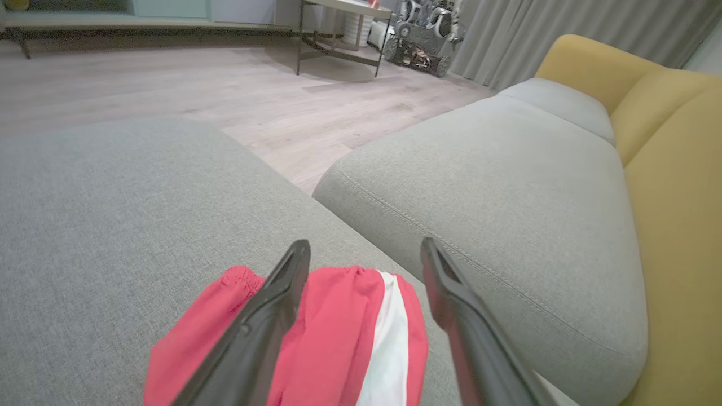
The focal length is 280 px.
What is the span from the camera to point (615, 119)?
5.184ft

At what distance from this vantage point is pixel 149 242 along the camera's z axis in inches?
9.28

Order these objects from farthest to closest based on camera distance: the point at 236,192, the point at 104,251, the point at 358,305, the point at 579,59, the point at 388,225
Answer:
1. the point at 579,59
2. the point at 388,225
3. the point at 236,192
4. the point at 104,251
5. the point at 358,305

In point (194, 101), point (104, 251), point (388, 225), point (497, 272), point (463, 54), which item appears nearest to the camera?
point (104, 251)

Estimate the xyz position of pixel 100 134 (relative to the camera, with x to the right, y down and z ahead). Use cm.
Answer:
(-34.2, -11.9, 35.1)

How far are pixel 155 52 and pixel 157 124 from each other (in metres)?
1.745

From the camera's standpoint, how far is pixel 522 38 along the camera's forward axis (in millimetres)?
2702

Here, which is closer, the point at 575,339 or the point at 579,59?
the point at 575,339

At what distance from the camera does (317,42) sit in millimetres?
2431

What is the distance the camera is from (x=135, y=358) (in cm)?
17.0

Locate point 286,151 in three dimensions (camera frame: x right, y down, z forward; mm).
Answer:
(-298, -294, 1109)

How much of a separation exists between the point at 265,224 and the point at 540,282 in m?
0.358

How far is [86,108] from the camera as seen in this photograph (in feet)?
3.370

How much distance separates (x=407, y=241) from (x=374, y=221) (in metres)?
0.061

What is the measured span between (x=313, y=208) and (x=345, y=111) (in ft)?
4.459

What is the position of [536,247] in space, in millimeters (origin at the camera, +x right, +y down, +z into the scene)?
(256, 32, 404)

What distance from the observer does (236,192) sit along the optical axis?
1.049 feet

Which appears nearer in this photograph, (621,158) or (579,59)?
(621,158)

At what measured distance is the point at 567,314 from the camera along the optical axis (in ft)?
1.152

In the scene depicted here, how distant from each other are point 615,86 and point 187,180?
2.599m

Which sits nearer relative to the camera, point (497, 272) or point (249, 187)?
point (249, 187)

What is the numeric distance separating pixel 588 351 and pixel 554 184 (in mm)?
345

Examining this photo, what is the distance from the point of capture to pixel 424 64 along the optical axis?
2770mm
